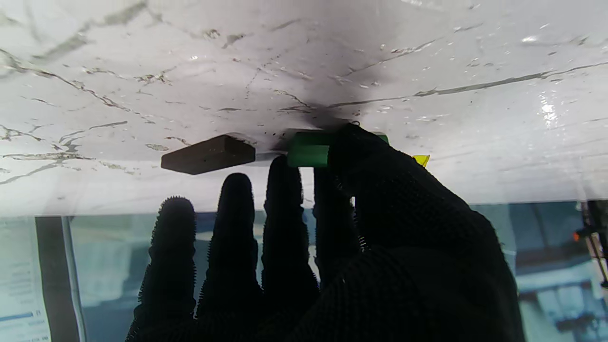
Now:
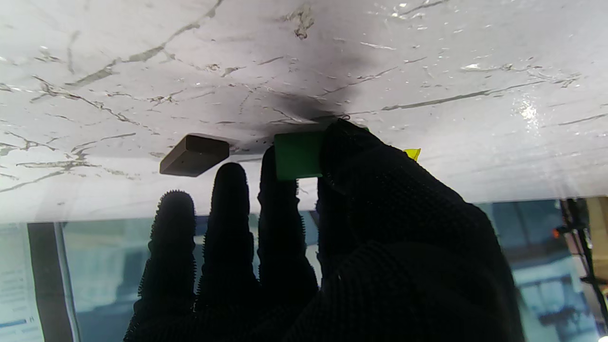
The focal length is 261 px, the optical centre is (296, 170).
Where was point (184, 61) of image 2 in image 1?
[175, 24]
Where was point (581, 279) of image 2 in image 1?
[601, 284]
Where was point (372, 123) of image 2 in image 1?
[399, 113]
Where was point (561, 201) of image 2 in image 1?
[582, 203]
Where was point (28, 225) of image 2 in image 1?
[36, 218]
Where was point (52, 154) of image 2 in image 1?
[39, 145]
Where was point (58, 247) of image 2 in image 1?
[65, 241]
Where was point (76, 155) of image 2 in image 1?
[65, 146]
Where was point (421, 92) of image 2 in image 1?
[465, 73]
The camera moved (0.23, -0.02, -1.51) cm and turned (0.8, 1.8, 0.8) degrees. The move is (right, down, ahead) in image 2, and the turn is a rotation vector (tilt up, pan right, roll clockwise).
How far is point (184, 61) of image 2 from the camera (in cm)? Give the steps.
Same point in image 1: (175, 24)
Lens distortion: small
Corrected for the turn = (175, 24) rotated by (-0.8, -1.8, -0.8) degrees = (164, 28)
Parallax in y = 28 − 61 = -33 px
Pixels from centre = 28 − 170 = -142 px
Depth = (focal length × move down − pixels from centre × move ahead) ÷ parallax = (261 × (-0.02) − (-142) × (-1.51)) ÷ (-33) = (-5.22 − 214.42) ÷ (-33) = -219.64 ÷ (-33) = 6.7 cm
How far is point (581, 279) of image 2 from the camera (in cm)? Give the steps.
Same point in image 1: (601, 284)
Lens distortion: too large to triangulate
Estimated depth ≈ 75.5 cm
